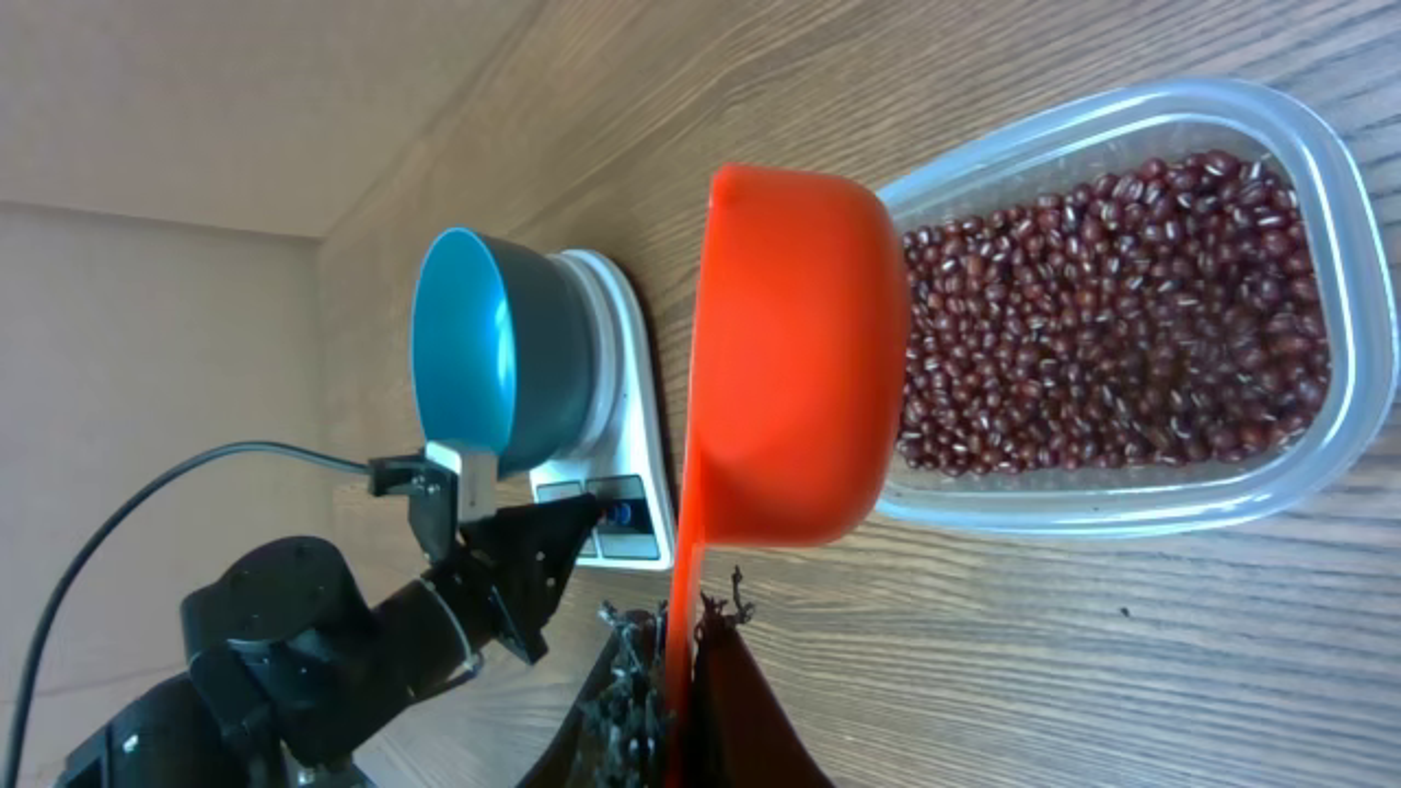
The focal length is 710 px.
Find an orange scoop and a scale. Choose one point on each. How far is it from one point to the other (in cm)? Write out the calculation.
Orange scoop: pixel (800, 287), depth: about 8.7 cm
Scale: pixel (609, 467), depth: about 46.7 cm
Gap in the image plane: about 9.3 cm
Depth gap = 46.7 - 8.7 = 38.0 cm
Straight-line distance = sqrt(gap in the image plane^2 + depth gap^2) = sqrt(9.3^2 + 38.0^2) = 39.1 cm
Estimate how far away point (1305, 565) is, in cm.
21.8
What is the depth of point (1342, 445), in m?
0.161
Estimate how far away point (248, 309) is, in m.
1.021
